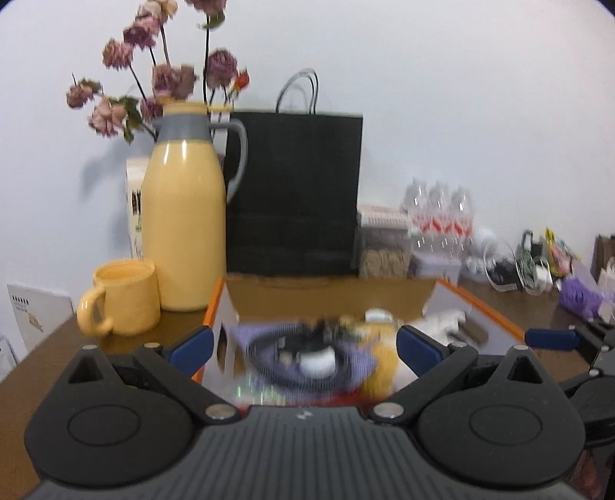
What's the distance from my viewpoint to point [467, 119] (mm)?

582

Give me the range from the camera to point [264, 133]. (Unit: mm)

494

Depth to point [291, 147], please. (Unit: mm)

500

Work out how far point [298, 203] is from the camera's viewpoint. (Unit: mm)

524

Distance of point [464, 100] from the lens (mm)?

567

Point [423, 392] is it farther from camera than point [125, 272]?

No.

